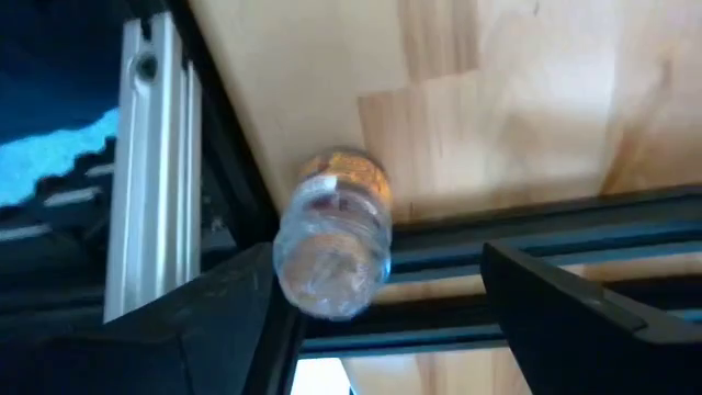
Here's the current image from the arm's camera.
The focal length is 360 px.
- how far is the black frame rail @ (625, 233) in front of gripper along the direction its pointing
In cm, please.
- Looks like 3.1 cm.
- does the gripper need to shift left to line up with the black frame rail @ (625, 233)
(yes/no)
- No.
